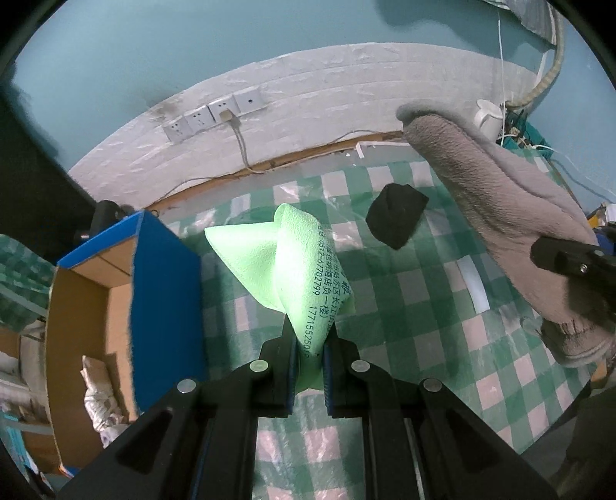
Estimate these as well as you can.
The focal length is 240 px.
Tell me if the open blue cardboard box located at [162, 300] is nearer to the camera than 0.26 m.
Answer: yes
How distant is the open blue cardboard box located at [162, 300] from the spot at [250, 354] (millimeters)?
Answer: About 97 mm, straight-line.
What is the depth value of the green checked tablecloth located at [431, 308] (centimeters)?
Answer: The depth is 21.8 cm.
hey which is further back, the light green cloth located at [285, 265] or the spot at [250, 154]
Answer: The more distant is the spot at [250, 154].
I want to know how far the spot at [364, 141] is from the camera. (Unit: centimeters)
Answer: Close to 80.6 cm.
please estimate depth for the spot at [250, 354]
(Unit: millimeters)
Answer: Roughly 210 mm.
